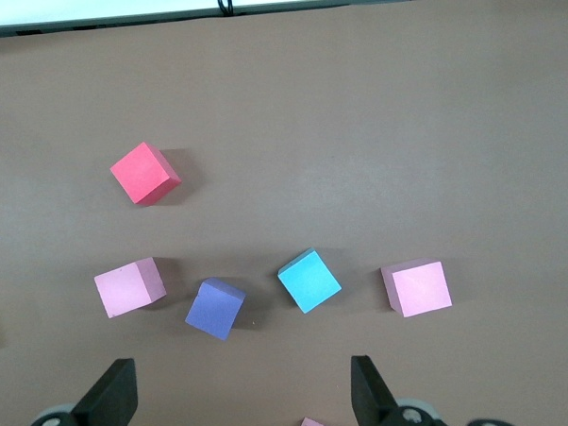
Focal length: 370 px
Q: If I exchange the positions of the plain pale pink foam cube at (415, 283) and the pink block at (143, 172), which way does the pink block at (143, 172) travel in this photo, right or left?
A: right
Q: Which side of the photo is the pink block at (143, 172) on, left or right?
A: left
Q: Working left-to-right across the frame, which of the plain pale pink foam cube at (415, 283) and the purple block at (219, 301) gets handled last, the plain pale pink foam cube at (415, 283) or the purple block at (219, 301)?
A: the plain pale pink foam cube
